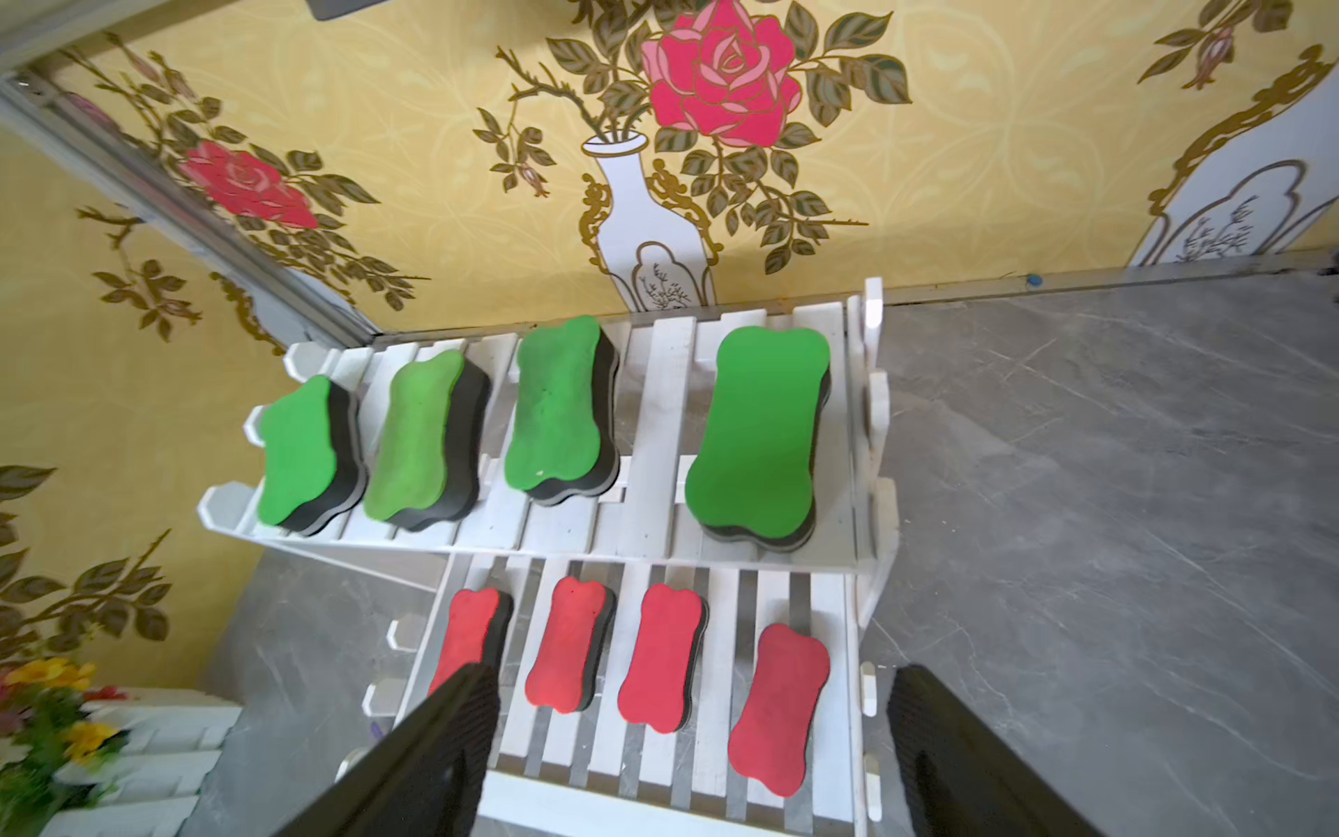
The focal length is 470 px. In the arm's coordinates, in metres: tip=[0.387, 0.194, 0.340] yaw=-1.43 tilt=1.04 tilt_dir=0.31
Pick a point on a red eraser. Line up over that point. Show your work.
Red eraser: at (769, 736)
Where the gripper would land: (779, 717)
Gap right in the picture ~ -0.006 m
Gap up in the picture ~ -0.008 m
Picture right, in the arm's axes = (cos(yaw), sin(yaw)) = (cos(-1.43), sin(-1.43)) = (0.140, -0.990)
Picture up, in the arm's axes = (-sin(yaw), cos(yaw)) = (0.990, 0.140)
Move = gap right * picture right + gap up * picture up = -0.006 * (0.140, -0.990) + (-0.008) * (0.990, 0.140) = (-0.009, 0.005) m
New position = tip + move = (0.387, 0.194) + (-0.009, 0.005) = (0.378, 0.199) m
Distance to move = sqrt((-0.009)**2 + 0.005**2) = 0.010 m
Already lined up (within 0.02 m)? 0.010 < 0.02, so yes
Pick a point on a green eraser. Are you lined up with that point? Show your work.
Green eraser: at (750, 475)
Where the gripper would land: (779, 717)
Gap right in the picture ~ 0.012 m (as if seen from straight overhead; perspective puts the point's pixel left of the landing spot)
Gap up in the picture ~ 0.058 m
Picture right, in the arm's axes = (cos(yaw), sin(yaw)) = (cos(-1.43), sin(-1.43)) = (0.140, -0.990)
Picture up, in the arm's axes = (-sin(yaw), cos(yaw)) = (0.990, 0.140)
Move = gap right * picture right + gap up * picture up = 0.012 * (0.140, -0.990) + 0.058 * (0.990, 0.140) = (0.059, -0.004) m
New position = tip + move = (0.387, 0.194) + (0.059, -0.004) = (0.446, 0.190) m
Distance to move = sqrt(0.059**2 + (-0.004)**2) = 0.059 m
Lined up (within 0.02 m)? 0.059 >= 0.02, so no
